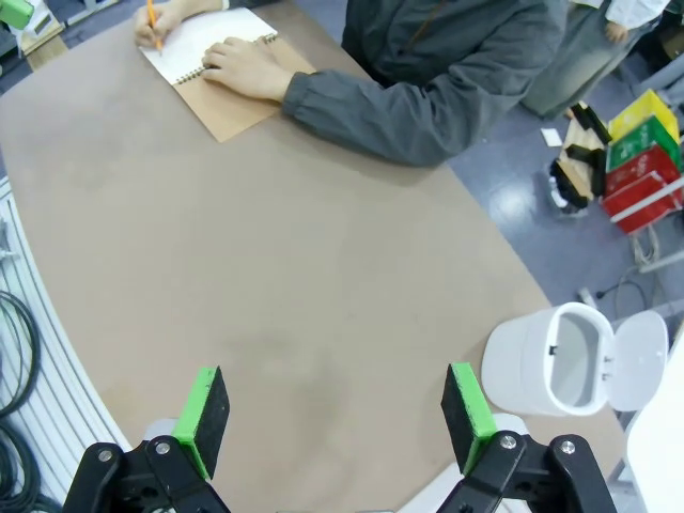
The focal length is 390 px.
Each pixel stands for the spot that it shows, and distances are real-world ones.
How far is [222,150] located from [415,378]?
406 mm

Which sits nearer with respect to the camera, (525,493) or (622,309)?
(525,493)

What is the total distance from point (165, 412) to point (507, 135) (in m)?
2.009

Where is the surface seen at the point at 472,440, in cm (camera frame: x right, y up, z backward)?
(3.6, -4.8, -9.5)

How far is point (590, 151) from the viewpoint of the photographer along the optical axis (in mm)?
1888

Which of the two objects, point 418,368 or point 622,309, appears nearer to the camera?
point 418,368

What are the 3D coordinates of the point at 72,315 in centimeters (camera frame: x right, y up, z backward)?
(-34.4, -6.5, -40.9)

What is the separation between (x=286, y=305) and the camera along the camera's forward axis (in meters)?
0.474

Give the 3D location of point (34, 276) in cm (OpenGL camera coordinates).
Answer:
(-50.4, -1.9, -49.6)

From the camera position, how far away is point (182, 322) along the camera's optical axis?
441mm

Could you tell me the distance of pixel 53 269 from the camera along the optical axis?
0.418m

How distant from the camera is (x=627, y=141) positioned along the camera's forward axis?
6.146 feet

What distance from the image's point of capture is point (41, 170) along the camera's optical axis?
0.447 metres

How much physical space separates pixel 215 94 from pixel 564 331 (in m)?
0.619

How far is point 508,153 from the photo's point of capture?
1.822 metres

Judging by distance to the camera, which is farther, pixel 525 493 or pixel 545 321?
pixel 545 321

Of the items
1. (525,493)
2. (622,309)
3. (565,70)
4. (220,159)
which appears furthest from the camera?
(622,309)

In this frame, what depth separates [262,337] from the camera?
1.500ft

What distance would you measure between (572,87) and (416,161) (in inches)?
67.49

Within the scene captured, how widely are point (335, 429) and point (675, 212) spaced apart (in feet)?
10.448

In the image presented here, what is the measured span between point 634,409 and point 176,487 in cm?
44.5

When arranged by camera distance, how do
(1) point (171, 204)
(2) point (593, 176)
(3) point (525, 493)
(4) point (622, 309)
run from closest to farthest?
1. (3) point (525, 493)
2. (1) point (171, 204)
3. (4) point (622, 309)
4. (2) point (593, 176)

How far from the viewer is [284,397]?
442 millimetres
